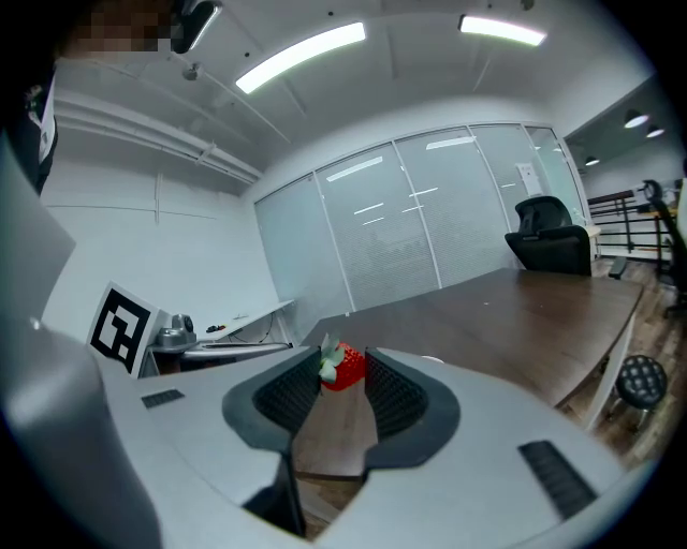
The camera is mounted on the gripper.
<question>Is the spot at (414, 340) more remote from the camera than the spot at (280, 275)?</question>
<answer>No.</answer>
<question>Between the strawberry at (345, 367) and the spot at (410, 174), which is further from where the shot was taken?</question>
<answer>The spot at (410, 174).</answer>
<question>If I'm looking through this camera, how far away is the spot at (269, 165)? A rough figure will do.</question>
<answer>2.2 meters.</answer>
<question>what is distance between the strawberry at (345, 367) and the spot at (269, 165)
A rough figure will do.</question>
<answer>3.0 meters.</answer>
